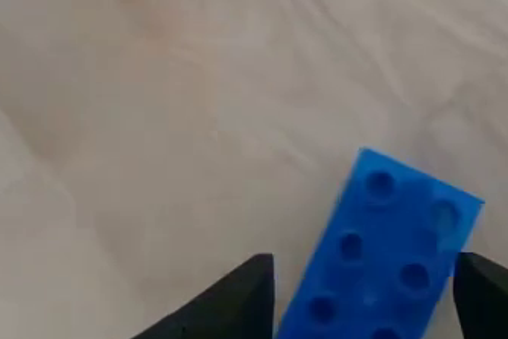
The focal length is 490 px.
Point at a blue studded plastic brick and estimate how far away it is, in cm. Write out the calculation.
Position in the image: (394, 239)
Opposite edges: (307, 266), (427, 322)
Size in the image = sqrt((427 - 307)^2 + (322 - 266)^2) = 132 px
True size ≈ 3.0 cm
Distance = focal length * true size / size in the image = 490 * 3.0 / 132 = 11.1 cm
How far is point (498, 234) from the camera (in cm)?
13.3
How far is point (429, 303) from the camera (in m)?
0.113
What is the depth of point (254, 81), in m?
0.147
